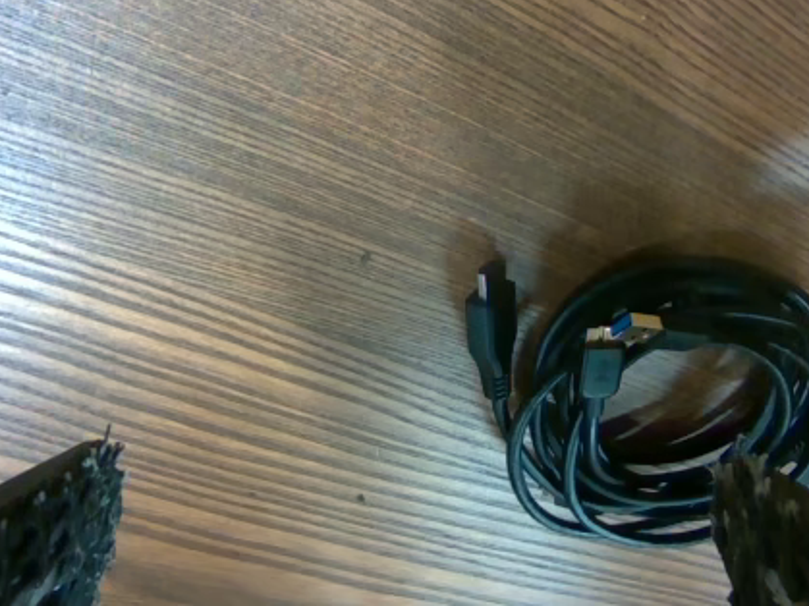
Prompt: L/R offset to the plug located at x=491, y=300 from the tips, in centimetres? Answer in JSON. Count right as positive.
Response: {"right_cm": 2.2}

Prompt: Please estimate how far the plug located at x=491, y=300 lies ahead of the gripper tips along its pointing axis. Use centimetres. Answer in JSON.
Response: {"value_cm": 10.9}

